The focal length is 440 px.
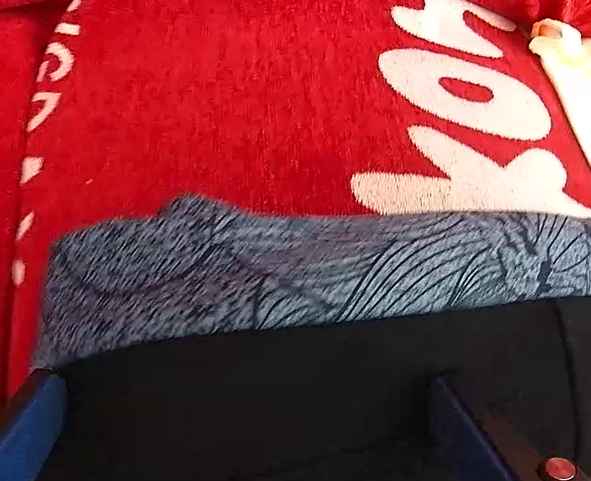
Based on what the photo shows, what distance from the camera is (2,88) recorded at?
0.182 meters

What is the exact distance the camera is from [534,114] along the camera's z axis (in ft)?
0.872

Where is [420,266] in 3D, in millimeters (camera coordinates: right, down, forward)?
(33, 7, 113)

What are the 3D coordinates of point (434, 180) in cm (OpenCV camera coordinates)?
(6.9, -2.9, 20.8)

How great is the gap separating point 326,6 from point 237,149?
122 millimetres

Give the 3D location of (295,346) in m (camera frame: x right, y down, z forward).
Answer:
(0.000, 0.025, 0.103)

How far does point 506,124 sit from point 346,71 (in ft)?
0.362

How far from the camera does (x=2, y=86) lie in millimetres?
183

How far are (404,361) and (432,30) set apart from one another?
0.798ft

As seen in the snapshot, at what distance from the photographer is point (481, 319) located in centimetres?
11.9

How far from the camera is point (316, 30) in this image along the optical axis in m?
0.236

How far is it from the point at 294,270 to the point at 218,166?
99 mm

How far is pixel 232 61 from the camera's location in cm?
21.2

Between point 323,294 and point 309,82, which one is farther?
point 309,82

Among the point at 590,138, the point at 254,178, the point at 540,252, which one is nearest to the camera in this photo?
the point at 540,252

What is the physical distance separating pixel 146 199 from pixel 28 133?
3.11 inches

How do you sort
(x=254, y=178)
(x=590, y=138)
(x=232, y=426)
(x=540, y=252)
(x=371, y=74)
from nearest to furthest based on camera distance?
(x=232, y=426)
(x=540, y=252)
(x=254, y=178)
(x=371, y=74)
(x=590, y=138)

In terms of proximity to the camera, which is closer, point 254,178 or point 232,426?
point 232,426

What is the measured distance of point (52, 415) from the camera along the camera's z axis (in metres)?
0.090

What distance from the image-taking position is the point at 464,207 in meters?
0.206

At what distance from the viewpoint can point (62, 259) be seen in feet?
0.331

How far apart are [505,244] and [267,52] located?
6.27 inches

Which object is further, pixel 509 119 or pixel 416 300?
pixel 509 119
